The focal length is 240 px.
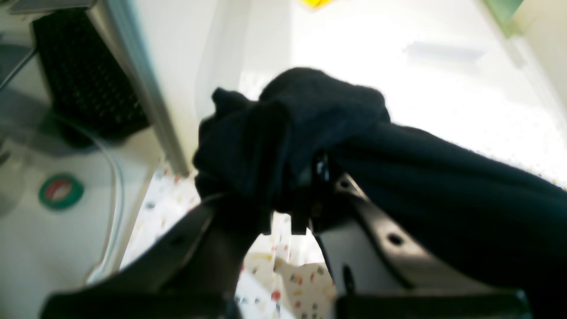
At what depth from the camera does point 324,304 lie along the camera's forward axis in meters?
0.33

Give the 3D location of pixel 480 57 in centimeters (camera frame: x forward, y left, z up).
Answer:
(66.2, -53.6, 29.2)

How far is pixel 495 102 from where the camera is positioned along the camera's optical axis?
1.841 ft

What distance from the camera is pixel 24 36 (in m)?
0.55

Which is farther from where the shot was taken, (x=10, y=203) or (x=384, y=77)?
(x=384, y=77)

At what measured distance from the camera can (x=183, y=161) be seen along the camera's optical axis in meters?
0.36

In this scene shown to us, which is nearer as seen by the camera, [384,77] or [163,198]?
[163,198]

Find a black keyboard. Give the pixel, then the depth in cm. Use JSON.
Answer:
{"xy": [84, 75], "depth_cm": 47.6}

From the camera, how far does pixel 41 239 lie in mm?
335

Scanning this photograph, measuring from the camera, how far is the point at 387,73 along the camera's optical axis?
0.60 m

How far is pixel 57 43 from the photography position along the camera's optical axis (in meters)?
0.52

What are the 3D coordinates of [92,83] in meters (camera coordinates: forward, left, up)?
(0.468, 0.384, 0.155)

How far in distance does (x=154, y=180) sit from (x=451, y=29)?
0.91 metres

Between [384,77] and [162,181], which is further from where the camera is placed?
[384,77]

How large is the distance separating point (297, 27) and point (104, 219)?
2.126 ft

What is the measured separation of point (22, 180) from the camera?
379 mm

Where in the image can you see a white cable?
[116,177]

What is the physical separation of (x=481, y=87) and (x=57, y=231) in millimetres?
894

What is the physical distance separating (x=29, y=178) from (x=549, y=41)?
4.169ft
